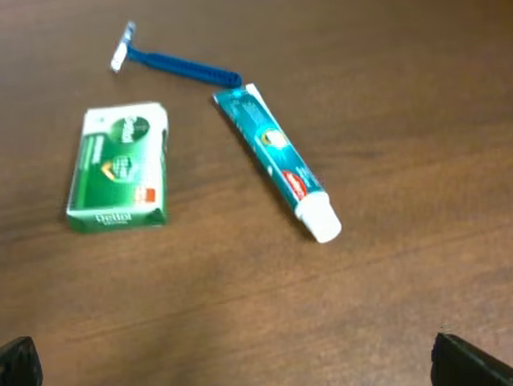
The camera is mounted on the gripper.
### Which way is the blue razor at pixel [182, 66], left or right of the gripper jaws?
Left.

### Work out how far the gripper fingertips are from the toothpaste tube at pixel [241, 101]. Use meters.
0.233 meters, roughly.

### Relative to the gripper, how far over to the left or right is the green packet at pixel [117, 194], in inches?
About 2.6 inches to the left.

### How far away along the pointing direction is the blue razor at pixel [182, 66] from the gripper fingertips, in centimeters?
Approximately 27.5 centimeters.

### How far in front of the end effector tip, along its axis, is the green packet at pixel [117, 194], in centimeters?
14.5 centimeters more.

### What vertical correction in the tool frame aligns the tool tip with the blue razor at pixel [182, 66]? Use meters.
It's 0.049 meters up in the gripper's frame.

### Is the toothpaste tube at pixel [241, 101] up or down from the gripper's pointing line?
The gripper should go up.

